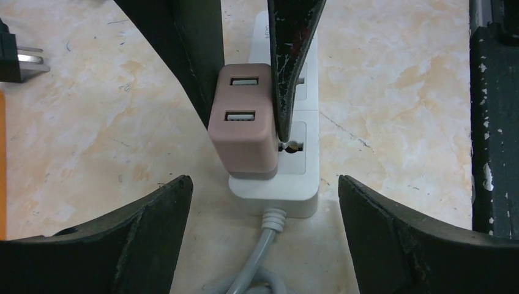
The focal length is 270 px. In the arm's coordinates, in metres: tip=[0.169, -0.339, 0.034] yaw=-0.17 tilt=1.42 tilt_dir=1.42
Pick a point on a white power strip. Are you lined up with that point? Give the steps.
White power strip: at (287, 192)
Going straight down, the gripper lands at: (263, 181)
Offset right in the picture: about 0.013 m
Offset up in the picture: about -0.012 m
Picture right, in the arm's axes = (cos(yaw), sin(yaw)) = (cos(-0.17), sin(-0.17)) = (0.986, -0.169)
Picture up, in the arm's axes = (-sin(yaw), cos(yaw)) = (0.169, 0.986)
Move = offset right * picture right + offset up * picture up = 0.013 * (0.986, -0.169) + (-0.012) * (0.169, 0.986) = (0.011, -0.014) m
New position = tip + move = (0.169, -0.339) + (0.011, -0.014) = (0.180, -0.353) m
Distance to move = sqrt(0.011^2 + (-0.014)^2) = 0.018 m
Lined up (within 0.02 m)? 0.018 < 0.02, so yes
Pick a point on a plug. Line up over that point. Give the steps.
Plug: at (22, 64)
Going straight down, the gripper lands at: (263, 181)
Offset right in the picture: about -0.214 m
Offset up in the picture: about 0.120 m
Picture right, in the arm's axes = (cos(yaw), sin(yaw)) = (cos(-0.17), sin(-0.17)) = (0.986, -0.169)
Picture up, in the arm's axes = (-sin(yaw), cos(yaw)) = (0.169, 0.986)
Move = offset right * picture right + offset up * picture up = -0.214 * (0.986, -0.169) + 0.120 * (0.169, 0.986) = (-0.191, 0.154) m
New position = tip + move = (0.169, -0.339) + (-0.191, 0.154) = (-0.022, -0.185) m
Distance to move = sqrt((-0.191)^2 + 0.154^2) = 0.245 m
Lined up already (within 0.02 m)? 0.245 >= 0.02, so no
